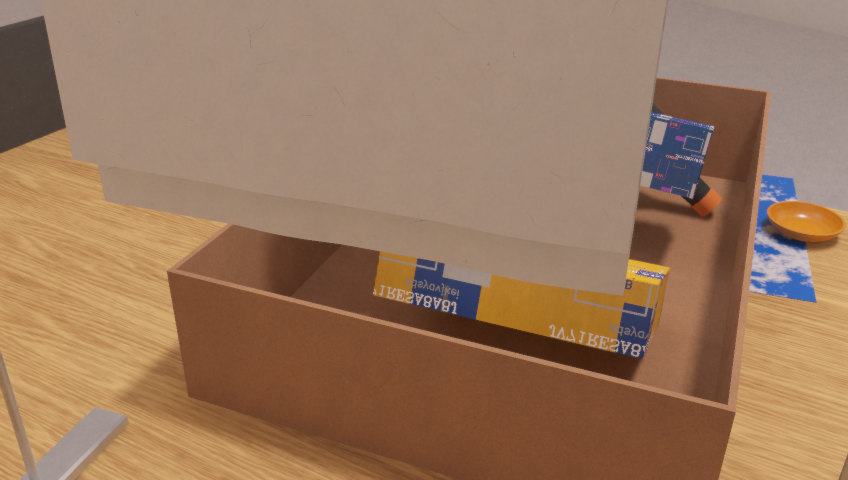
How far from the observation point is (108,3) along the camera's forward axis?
35.4cm

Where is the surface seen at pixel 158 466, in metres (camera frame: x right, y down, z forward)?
(-0.194, 0.165, 0.599)

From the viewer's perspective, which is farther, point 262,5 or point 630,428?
point 630,428

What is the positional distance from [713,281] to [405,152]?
567 millimetres

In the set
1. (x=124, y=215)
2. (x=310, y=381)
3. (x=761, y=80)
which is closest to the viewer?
(x=310, y=381)

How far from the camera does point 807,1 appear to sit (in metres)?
3.917

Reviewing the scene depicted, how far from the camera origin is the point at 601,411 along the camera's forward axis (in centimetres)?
51.3

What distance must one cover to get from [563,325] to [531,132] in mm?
315

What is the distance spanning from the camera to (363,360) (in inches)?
22.46

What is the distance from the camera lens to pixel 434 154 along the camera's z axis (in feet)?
1.099

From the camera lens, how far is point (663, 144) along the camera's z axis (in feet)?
2.602

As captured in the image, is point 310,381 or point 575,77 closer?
point 575,77

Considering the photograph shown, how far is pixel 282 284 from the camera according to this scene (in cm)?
76.7

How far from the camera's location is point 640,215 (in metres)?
0.938

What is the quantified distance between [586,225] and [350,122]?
4.16 inches

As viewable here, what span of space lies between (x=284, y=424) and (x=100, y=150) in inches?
12.15

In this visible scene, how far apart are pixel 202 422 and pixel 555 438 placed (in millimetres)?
279

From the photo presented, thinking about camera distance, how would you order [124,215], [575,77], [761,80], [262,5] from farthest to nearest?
1. [761,80]
2. [124,215]
3. [262,5]
4. [575,77]

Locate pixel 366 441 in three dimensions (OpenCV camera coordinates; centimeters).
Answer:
(-4.3, 14.9, 60.8)

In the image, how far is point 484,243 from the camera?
14.31 inches

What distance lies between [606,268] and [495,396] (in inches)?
8.35

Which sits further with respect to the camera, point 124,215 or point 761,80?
point 761,80

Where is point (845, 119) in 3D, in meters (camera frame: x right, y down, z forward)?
(1.490, -0.426, 2.900)
